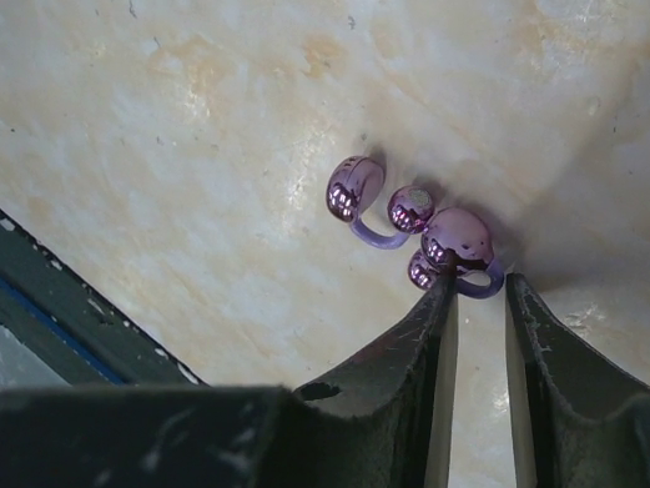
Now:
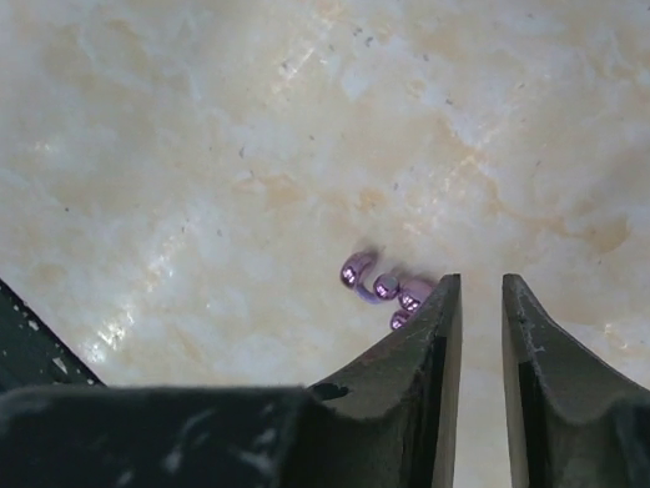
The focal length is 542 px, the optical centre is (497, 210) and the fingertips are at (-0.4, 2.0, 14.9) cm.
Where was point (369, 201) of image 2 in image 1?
[320, 59]
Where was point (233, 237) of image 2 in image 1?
[176, 145]
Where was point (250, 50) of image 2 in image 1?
out of view
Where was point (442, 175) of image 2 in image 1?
out of view
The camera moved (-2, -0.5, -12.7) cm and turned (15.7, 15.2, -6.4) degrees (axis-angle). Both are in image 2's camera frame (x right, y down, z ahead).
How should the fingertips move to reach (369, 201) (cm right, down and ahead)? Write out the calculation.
Match in image 1: (320, 59)
Lens distortion: small
With the camera's turn undone = (320, 59) rotated by (-15.7, -15.2, 6.4) degrees = (166, 174)
Shift in x = 166 - 369 = -203 px
Pixels from centre = 166 - 497 = -331 px
Depth = (focal length * move right - pixels from centre * move ahead) / shift = (542 * (-2) - (-331) * (-12.7)) / (-203) = (-1084 - 4203.7) / (-203) = -5287.7 / (-203) = 26.0 cm
Right of the camera = (x - centre x) * depth / focal length = (369 - 497) * 26.0 / 542 = -6.1 cm
Down from the camera = (y - centre y) * depth / focal length = (201 - 210) * 26.0 / 542 = -0.4 cm
From the fingertips = (right, down, depth) - fingertips = (-6.1, -0.4, 26.0) - (-0.4, 2.0, 14.9) = (-5.7, -2.4, 11.1) cm
Between the fingers? no
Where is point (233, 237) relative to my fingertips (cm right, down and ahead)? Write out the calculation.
Match in image 1: (176, 145)
Lens distortion: small
With the camera's turn undone = (176, 145) rotated by (-15.7, -15.2, 6.4) degrees = (-55, 244)
Shift in x = -55 - 233 = -288 px
Pixels from centre = -55 - 497 = -552 px
Depth = (focal length * move right - pixels from centre * move ahead) / shift = (542 * (-2) - (-552) * (-12.7)) / (-288) = (-1084 - 7010.4) / (-288) = -8094.4 / (-288) = 28.1 cm
Right of the camera = (x - centre x) * depth / focal length = (233 - 497) * 28.1 / 542 = -13.7 cm
Down from the camera = (y - centre y) * depth / focal length = (237 - 210) * 28.1 / 542 = 1.4 cm
From the fingertips = (right, down, depth) - fingertips = (-13.7, 1.4, 28.1) - (-0.4, 2.0, 14.9) = (-13.3, -0.6, 13.2) cm
Between the fingers? no
